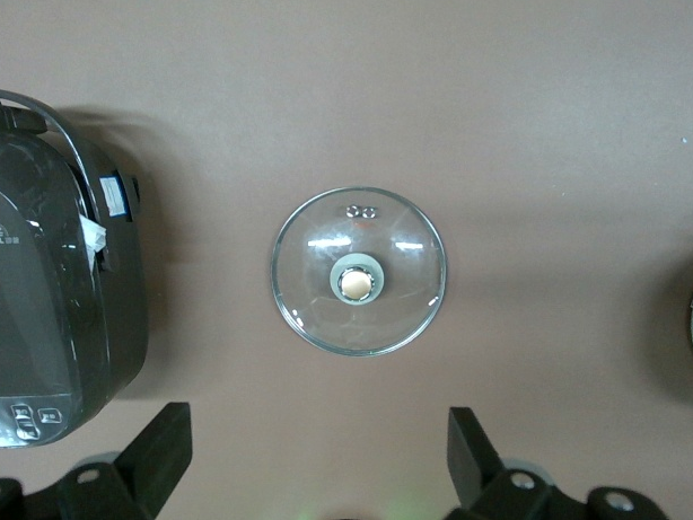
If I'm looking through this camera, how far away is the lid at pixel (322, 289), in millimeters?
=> 614 millimeters.
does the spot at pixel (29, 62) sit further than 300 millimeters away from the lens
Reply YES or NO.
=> YES.
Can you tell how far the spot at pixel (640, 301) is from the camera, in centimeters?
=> 60.0 centimeters.
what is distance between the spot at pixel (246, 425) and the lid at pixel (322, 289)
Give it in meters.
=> 0.251 meters.
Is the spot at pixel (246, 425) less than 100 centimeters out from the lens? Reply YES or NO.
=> YES.
